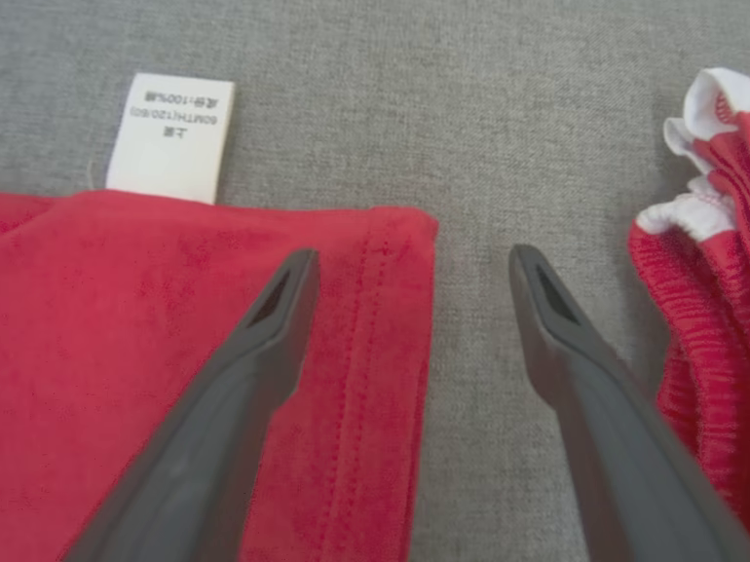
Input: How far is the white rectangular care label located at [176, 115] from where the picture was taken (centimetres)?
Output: About 12.6 cm from the camera.
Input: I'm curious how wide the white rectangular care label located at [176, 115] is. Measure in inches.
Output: It measures about 1.1 in.
